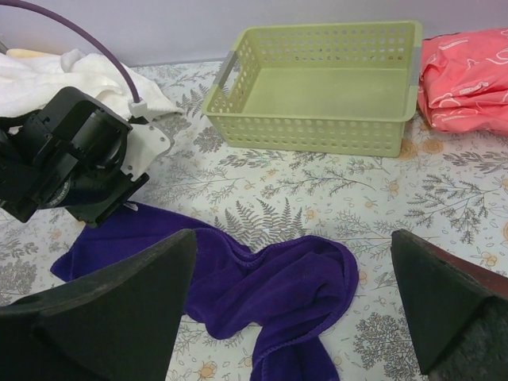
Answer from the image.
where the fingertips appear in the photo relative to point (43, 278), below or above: above
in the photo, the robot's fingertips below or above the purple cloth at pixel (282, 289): above
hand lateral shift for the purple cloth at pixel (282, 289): 1.1 centimetres to the left
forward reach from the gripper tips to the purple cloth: 7.2 centimetres
